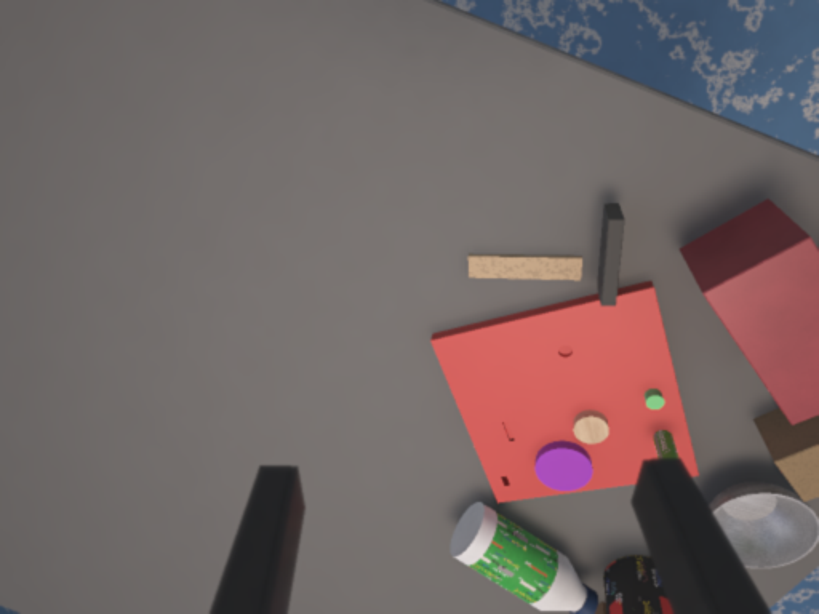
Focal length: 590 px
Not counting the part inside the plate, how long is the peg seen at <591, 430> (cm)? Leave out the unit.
1.0
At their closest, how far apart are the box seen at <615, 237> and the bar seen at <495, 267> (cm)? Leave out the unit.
1.2
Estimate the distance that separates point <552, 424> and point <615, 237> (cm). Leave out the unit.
18.3
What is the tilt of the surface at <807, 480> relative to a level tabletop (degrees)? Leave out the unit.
0
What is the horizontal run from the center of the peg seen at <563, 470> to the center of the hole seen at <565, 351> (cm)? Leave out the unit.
11.4
